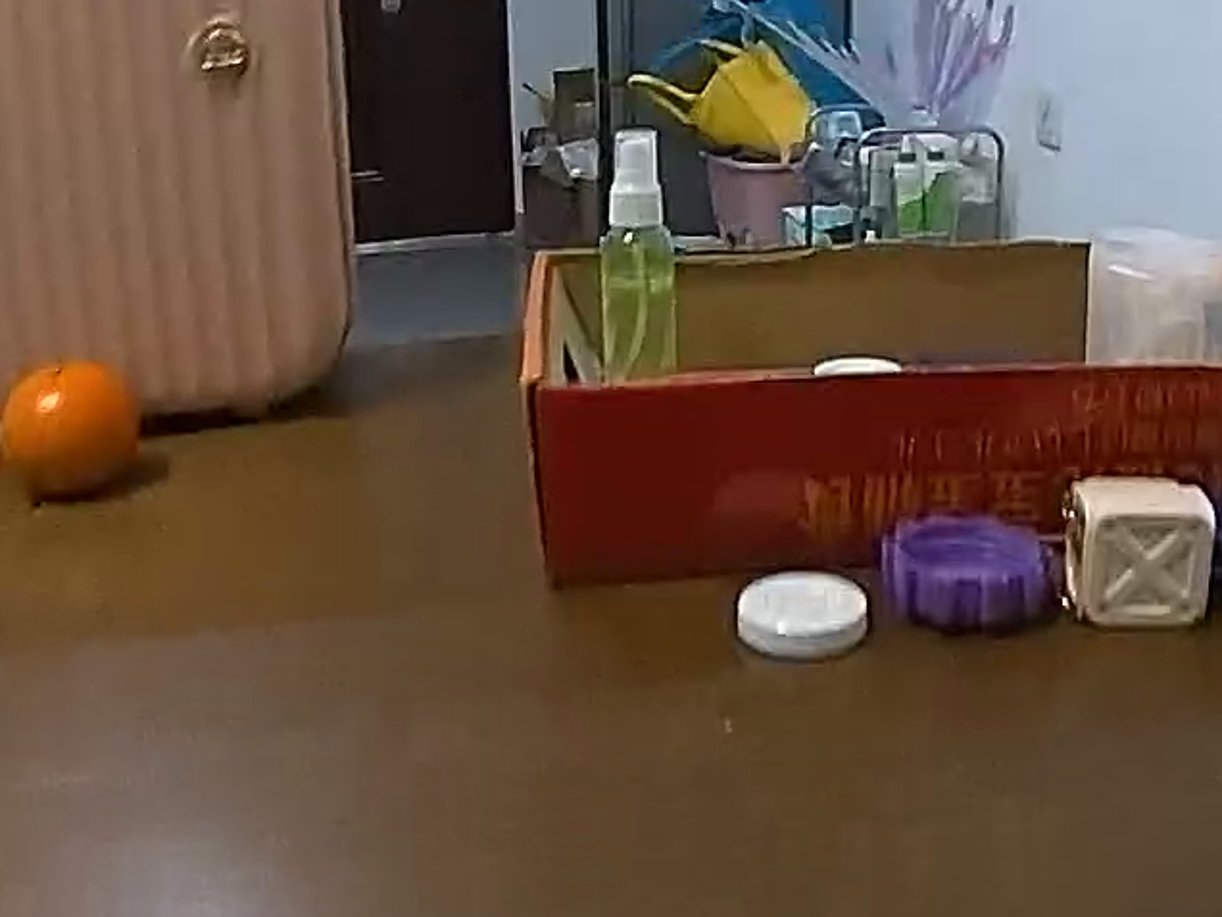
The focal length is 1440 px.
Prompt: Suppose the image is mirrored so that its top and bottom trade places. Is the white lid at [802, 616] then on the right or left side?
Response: right

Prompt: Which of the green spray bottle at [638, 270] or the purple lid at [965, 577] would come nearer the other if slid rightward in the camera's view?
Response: the green spray bottle

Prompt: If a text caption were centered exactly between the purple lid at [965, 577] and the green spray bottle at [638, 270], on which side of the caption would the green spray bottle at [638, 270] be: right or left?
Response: left

